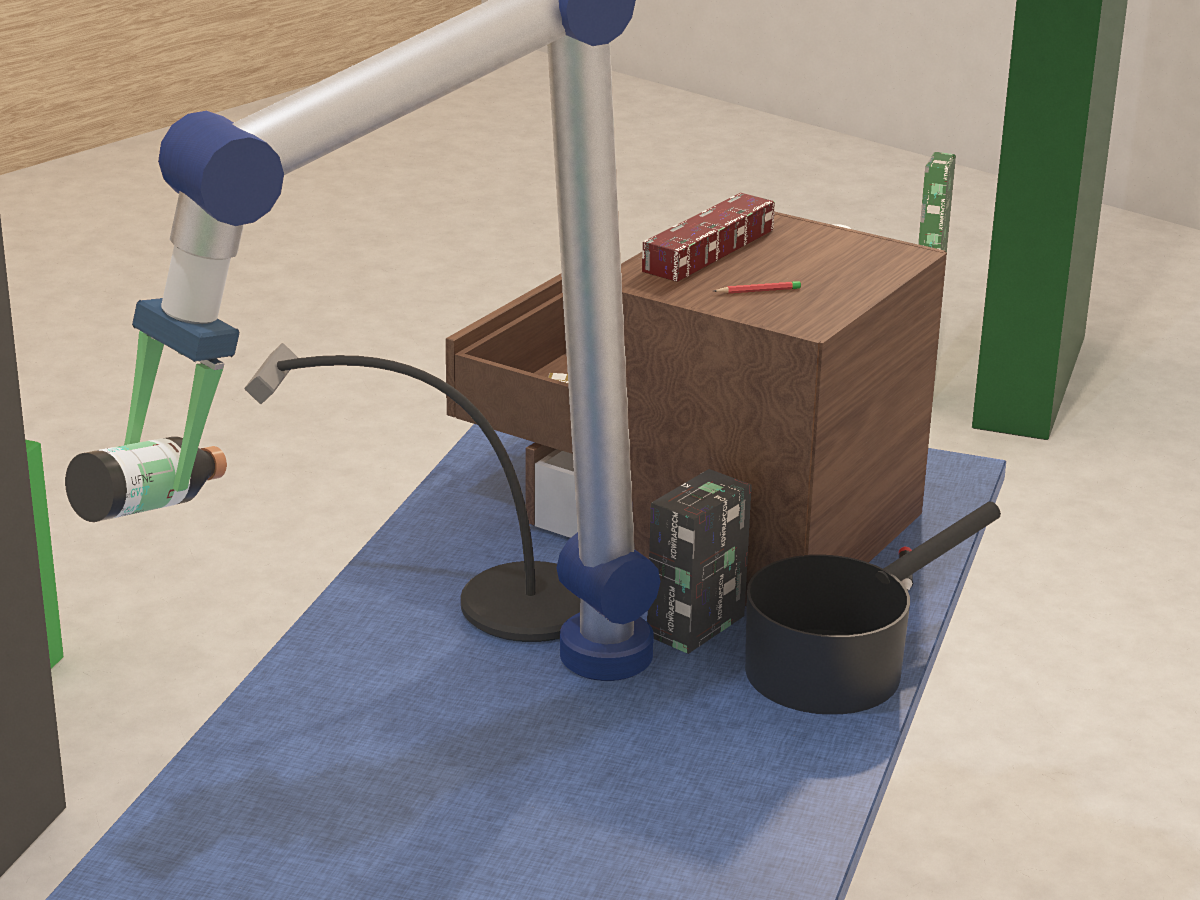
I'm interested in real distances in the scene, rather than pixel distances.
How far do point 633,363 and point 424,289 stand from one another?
9.338 feet

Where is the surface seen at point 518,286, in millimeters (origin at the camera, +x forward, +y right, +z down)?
(5233, -194, -390)

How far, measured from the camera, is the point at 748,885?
2008 millimetres

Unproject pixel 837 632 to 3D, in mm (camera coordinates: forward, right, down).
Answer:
(2399, 260, 200)

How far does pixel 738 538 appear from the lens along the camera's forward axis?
2.371m

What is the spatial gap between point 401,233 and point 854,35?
4.929ft

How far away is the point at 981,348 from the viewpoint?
4.499 metres

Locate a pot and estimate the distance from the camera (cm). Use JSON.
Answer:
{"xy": [837, 610], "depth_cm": 239.0}

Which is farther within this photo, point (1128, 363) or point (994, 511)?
point (1128, 363)

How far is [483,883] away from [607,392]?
0.495m

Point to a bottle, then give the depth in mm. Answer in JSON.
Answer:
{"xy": [136, 478], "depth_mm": 1880}

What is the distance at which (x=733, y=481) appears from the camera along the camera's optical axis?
2364 mm

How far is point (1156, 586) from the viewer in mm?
4010

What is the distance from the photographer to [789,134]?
247.38 inches

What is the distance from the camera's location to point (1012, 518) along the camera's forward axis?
4.235 m

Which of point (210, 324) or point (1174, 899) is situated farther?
point (1174, 899)

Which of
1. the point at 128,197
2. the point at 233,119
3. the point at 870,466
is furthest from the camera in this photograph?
the point at 233,119

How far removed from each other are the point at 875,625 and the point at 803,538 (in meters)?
0.122

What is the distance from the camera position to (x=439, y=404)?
4.643m
